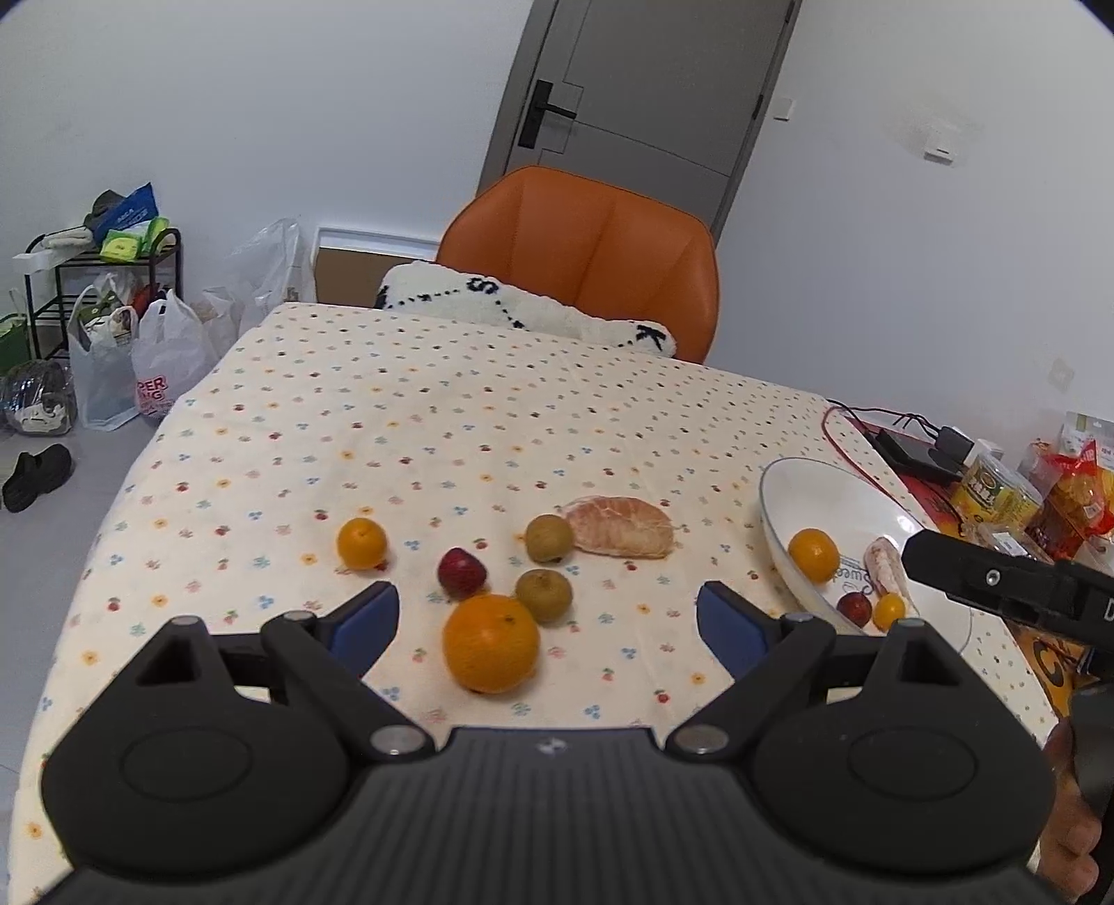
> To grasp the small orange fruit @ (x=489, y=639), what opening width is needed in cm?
4.0 cm
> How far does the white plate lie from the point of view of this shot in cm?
38.0 cm
